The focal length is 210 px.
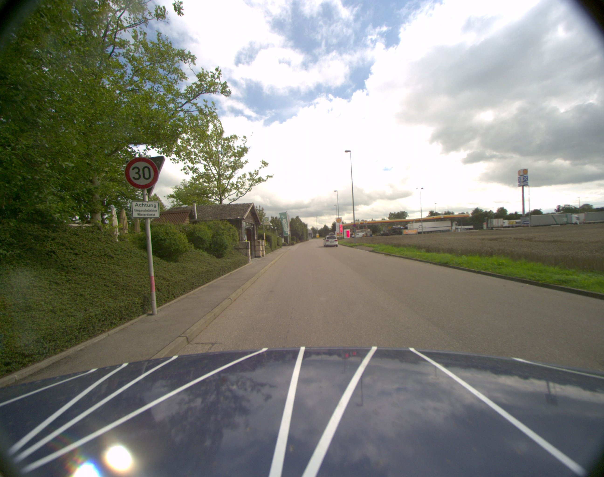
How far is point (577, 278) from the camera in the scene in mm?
5869

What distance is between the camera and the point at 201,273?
21.6 ft

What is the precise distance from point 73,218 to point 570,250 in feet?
49.1

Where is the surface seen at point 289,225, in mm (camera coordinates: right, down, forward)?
(-2866, -3282, 45007)

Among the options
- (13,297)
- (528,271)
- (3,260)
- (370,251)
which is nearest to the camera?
(13,297)

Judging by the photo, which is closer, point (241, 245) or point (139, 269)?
point (139, 269)

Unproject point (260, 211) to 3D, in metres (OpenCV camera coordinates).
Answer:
(-7.72, -5.26, 38.48)

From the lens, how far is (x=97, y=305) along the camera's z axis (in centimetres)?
343

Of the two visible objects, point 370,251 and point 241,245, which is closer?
point 241,245

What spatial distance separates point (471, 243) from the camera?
13.0m

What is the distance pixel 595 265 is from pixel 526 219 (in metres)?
79.7

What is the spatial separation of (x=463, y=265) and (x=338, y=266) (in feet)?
17.7

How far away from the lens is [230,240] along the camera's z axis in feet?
30.3

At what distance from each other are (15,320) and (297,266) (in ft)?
33.0

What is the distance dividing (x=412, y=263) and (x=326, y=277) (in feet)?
18.4

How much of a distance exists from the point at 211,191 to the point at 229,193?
3938 mm

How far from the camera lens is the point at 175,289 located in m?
4.96

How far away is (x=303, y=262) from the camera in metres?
13.5

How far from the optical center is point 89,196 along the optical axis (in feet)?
15.8

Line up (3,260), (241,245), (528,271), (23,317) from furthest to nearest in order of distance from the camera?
(241,245), (528,271), (3,260), (23,317)

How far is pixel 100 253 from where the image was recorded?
15.1 ft

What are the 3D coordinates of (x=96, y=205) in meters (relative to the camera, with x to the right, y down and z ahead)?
(-4.88, -0.82, 5.00)

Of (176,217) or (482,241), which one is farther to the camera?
(482,241)
